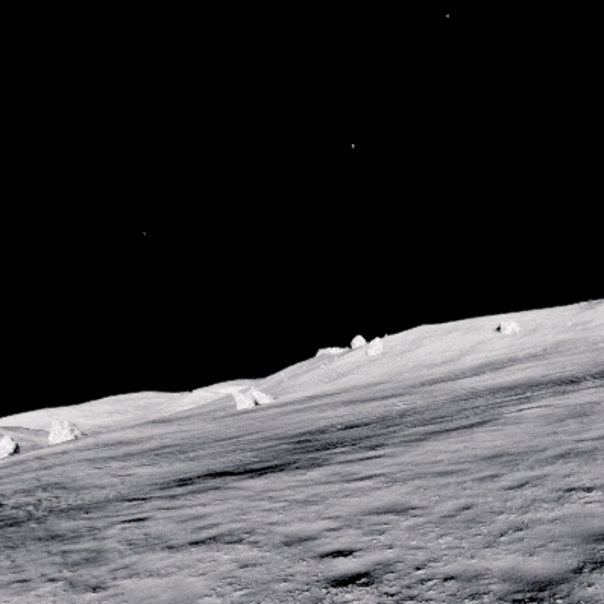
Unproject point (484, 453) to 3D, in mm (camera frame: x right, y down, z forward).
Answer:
(4575, 3800, 11830)

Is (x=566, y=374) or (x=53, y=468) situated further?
(x=53, y=468)

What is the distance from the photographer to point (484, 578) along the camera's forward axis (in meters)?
5.18

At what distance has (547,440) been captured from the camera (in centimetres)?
1175

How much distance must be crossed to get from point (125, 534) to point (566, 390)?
19.7 m

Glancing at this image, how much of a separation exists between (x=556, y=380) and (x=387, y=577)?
90.1 ft

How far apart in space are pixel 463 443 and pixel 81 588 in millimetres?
10026

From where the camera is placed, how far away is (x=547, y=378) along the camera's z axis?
31.4 meters

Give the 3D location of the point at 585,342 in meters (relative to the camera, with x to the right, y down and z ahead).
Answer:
(34.82, 5.16, 57.67)

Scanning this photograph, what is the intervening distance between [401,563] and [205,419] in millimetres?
61235

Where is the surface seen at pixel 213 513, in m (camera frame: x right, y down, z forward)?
(-1.99, 4.88, 11.23)

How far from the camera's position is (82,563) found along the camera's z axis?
920 cm

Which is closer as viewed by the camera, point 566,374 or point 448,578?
point 448,578

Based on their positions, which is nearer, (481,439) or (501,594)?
(501,594)

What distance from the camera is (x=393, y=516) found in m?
8.14

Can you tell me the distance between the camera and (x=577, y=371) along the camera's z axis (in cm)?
3254

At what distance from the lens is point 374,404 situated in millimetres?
38538

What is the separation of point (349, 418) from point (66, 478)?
16624 mm

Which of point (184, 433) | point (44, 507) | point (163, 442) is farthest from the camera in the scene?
point (184, 433)

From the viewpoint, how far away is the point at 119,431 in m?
67.5

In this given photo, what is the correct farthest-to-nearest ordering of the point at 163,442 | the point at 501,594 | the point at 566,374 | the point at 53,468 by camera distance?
the point at 163,442, the point at 53,468, the point at 566,374, the point at 501,594

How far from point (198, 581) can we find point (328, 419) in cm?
2718

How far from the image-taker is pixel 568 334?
222ft
